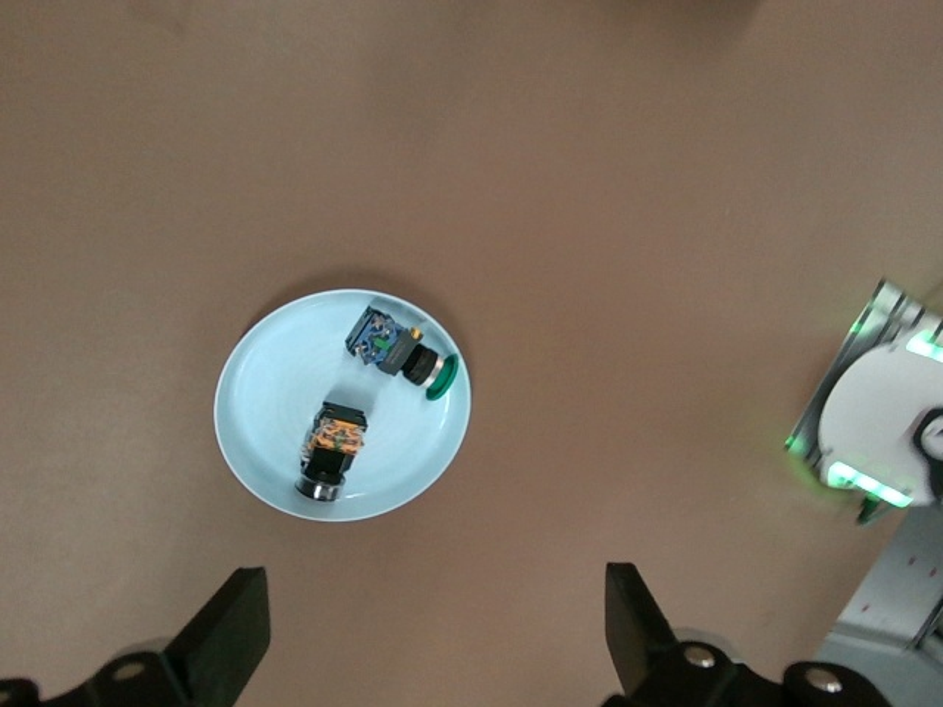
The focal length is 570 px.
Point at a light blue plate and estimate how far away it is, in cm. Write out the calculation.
Position in the image: (292, 364)
Edges: (215, 405), (469, 405)
Size in pixels = 469 - 215 = 254 px
Real size ≈ 18.4 cm
Distance from the camera = focal length × real size / size in pixels = 570 × 18.4 / 254 = 41.3 cm
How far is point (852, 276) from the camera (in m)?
0.548
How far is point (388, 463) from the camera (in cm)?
46.5
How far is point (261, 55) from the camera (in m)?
0.350
